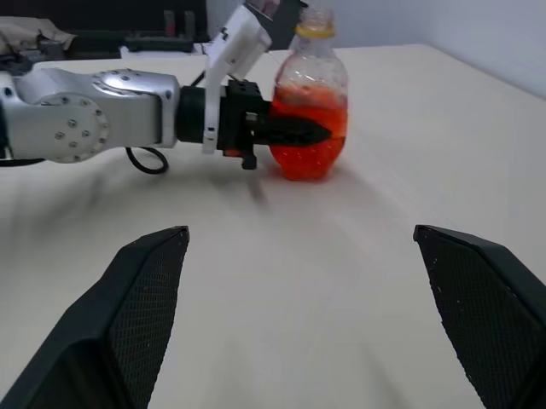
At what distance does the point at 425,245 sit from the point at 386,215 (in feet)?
0.713

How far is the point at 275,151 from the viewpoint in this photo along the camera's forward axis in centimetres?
32.0

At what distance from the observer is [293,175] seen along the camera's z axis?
33.2 cm

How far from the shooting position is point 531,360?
0.197 feet

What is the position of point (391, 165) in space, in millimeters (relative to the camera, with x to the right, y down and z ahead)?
(136, -43, 367)

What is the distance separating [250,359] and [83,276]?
13.4 centimetres

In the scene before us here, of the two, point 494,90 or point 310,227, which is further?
point 494,90

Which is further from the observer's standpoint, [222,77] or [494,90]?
[494,90]

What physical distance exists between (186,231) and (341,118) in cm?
23.9

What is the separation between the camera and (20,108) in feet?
0.729

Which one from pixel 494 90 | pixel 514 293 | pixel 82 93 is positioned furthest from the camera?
pixel 494 90

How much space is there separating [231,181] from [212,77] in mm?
104

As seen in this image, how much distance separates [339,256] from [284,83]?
0.497 feet

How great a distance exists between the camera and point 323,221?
0.968ft

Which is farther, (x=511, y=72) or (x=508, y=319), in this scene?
(x=511, y=72)

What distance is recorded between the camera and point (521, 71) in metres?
0.575

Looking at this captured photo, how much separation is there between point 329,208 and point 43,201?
0.255m

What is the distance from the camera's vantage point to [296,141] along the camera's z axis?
0.979 feet

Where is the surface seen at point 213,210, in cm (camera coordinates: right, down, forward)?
(-4.7, 0.5, 29.7)

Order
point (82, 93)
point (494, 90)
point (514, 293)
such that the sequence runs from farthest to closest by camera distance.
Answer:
point (494, 90) → point (82, 93) → point (514, 293)

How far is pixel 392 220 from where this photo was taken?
301mm

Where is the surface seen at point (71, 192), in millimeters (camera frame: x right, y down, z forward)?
(-178, -12, 303)

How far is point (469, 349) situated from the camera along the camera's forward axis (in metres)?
0.077
